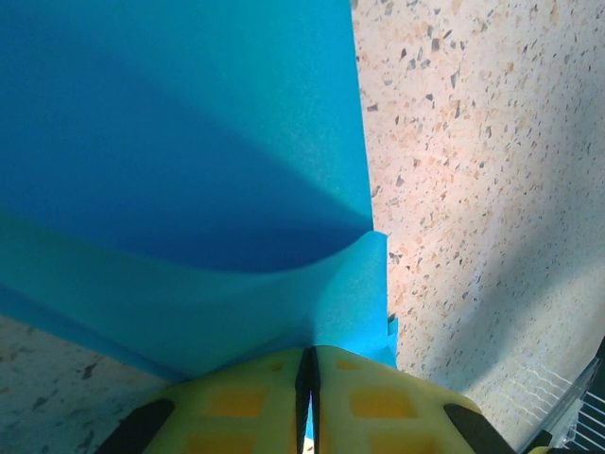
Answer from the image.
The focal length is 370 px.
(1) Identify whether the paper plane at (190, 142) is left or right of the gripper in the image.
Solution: Left, judging by the image.
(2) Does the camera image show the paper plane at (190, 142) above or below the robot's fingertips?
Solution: The paper plane at (190, 142) appears above the robot's fingertips in the camera image.
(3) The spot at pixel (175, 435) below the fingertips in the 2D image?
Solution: Yes.
